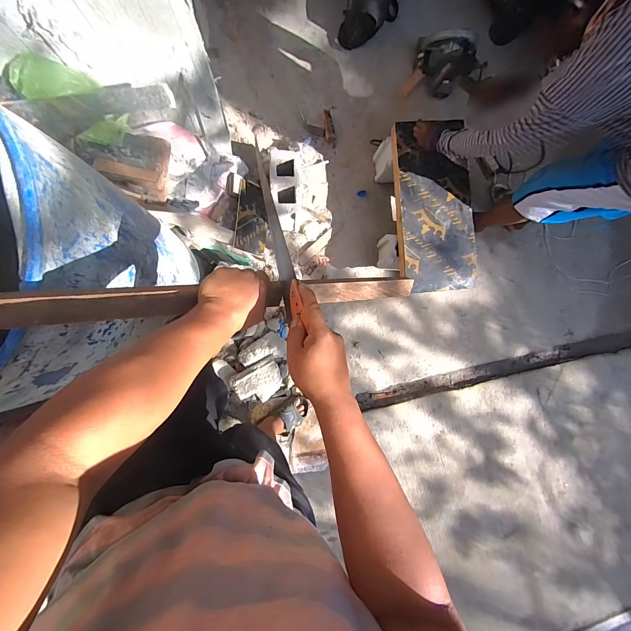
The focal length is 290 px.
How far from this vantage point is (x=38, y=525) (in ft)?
0.56

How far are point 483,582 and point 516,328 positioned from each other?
123.3 cm

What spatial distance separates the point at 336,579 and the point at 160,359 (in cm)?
28.7

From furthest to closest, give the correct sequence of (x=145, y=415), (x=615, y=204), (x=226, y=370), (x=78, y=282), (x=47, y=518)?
1. (x=226, y=370)
2. (x=615, y=204)
3. (x=78, y=282)
4. (x=145, y=415)
5. (x=47, y=518)

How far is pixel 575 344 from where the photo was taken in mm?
1483

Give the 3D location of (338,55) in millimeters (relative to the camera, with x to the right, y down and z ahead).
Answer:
(113, -1296, 1428)

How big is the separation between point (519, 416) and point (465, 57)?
1.76m

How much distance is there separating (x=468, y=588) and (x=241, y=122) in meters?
2.46

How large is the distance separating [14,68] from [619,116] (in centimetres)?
148.6

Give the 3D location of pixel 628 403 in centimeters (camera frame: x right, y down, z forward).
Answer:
(160.6, 45.0, 146.8)

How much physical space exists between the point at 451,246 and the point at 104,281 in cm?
116.7

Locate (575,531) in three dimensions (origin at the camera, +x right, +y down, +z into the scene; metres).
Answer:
(1.298, 1.077, 1.430)

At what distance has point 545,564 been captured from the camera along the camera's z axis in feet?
4.63

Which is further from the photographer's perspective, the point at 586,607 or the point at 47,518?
the point at 586,607

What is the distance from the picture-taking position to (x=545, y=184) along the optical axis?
3.152 ft

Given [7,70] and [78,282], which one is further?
[7,70]

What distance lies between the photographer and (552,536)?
4.649 ft

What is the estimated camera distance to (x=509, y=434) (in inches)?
56.39

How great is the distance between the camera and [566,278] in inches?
57.72

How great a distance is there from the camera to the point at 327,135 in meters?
1.35

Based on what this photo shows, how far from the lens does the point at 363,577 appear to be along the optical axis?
0.994 ft

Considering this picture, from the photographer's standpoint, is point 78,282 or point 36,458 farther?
point 78,282

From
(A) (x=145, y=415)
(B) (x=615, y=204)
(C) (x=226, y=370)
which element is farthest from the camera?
(C) (x=226, y=370)
